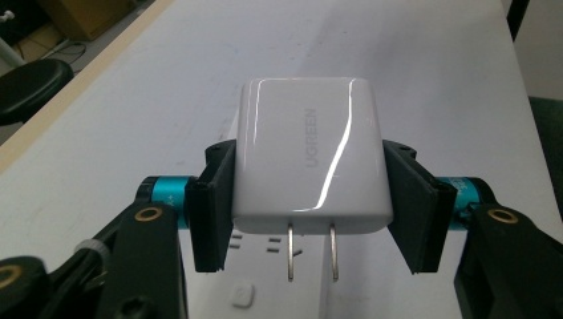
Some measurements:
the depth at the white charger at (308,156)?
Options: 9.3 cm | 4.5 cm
9.3 cm
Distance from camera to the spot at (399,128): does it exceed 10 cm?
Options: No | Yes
Yes
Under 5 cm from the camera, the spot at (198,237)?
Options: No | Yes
No
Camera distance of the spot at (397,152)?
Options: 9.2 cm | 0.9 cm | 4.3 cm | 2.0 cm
9.2 cm
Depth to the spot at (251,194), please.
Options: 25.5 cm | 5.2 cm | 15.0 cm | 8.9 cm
8.9 cm
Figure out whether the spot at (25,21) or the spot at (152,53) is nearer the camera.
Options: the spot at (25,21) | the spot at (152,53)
the spot at (152,53)
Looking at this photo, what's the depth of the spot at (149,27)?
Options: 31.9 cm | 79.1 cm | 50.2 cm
50.2 cm
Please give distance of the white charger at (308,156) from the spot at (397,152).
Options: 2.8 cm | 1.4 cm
2.8 cm
